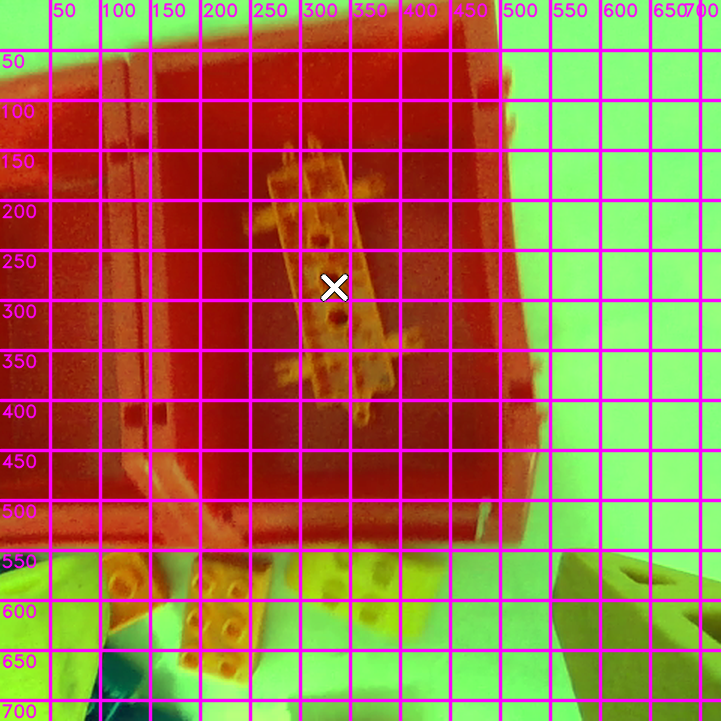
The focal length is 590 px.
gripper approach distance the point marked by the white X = 15.6 cm
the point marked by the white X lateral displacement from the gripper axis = 0.4 cm to the right
